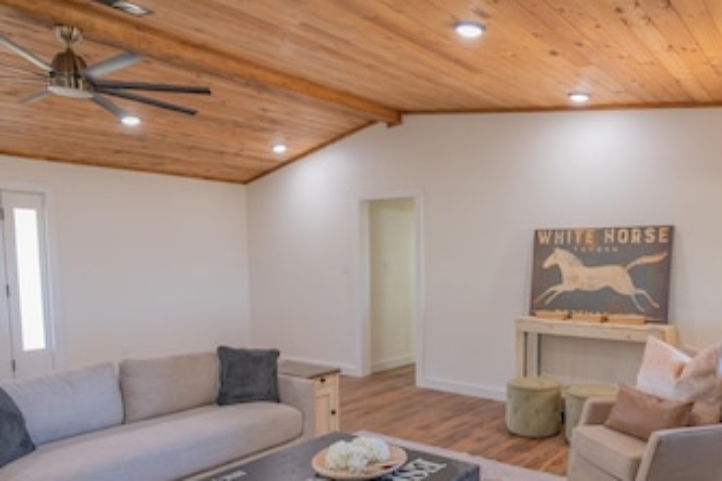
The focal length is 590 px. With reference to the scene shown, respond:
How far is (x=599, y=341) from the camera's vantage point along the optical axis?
4689 mm

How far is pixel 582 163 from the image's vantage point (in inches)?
191

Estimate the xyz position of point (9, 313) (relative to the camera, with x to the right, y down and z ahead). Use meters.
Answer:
(-3.17, 0.72, 5.99)

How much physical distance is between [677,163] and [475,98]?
1692 millimetres

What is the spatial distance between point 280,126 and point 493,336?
2.84 metres

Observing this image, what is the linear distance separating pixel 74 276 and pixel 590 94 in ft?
16.9

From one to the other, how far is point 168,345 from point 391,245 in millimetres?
2800

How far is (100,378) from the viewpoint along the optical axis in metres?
3.55

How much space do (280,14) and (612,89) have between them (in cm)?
235

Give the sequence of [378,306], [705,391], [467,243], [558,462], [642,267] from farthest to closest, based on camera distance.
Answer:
1. [378,306]
2. [467,243]
3. [642,267]
4. [558,462]
5. [705,391]

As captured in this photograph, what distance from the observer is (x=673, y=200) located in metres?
4.32

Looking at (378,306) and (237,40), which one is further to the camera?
(378,306)

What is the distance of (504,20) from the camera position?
3026 mm

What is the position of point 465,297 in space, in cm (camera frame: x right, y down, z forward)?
(103, 57, 560)

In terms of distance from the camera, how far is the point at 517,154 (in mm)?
5260

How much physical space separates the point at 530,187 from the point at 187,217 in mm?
4077

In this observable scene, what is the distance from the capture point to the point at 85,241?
649 cm

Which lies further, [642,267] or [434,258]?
[434,258]

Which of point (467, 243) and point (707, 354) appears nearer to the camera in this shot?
point (707, 354)

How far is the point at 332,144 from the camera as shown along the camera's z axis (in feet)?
22.1

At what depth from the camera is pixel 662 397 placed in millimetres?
2831

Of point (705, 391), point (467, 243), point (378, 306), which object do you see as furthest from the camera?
point (378, 306)

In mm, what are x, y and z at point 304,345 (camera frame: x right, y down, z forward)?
(-622, 1279, 7145)
